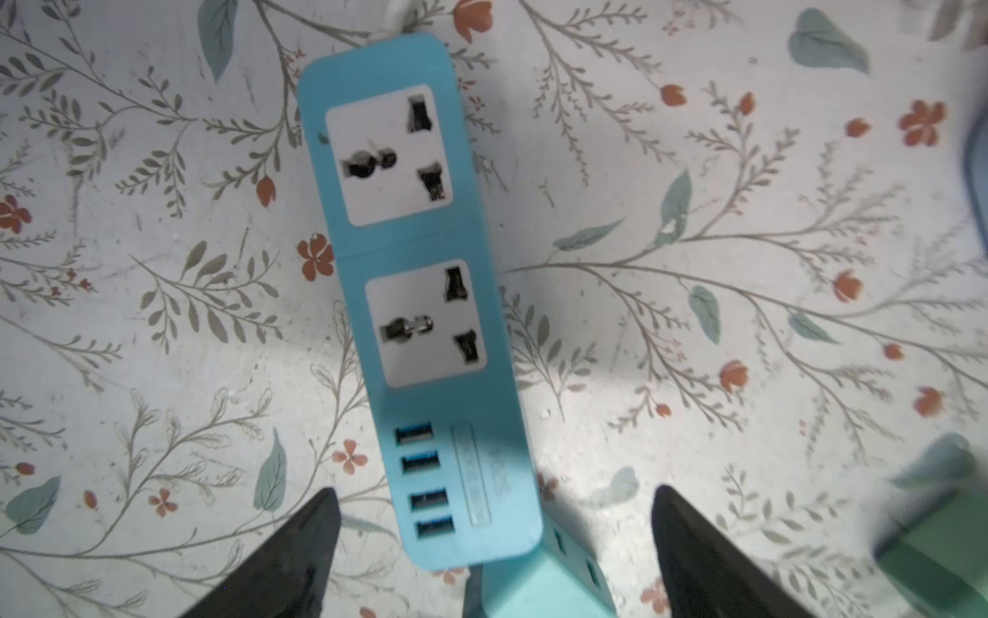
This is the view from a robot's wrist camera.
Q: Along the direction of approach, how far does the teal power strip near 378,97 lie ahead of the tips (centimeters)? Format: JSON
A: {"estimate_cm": 6.0}
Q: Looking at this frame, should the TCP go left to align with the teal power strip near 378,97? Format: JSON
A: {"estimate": true}
